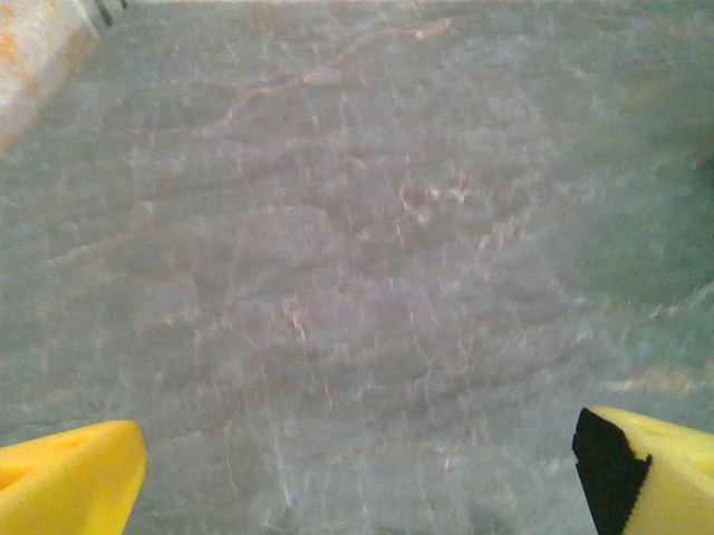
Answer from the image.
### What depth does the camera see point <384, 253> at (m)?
0.217 m.

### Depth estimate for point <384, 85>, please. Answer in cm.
29.6 cm.

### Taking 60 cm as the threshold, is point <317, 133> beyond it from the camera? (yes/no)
No.

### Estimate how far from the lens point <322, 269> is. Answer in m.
0.215 m.

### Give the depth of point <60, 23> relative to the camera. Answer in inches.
14.7 in.

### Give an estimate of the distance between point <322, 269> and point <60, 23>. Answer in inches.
13.9 in.

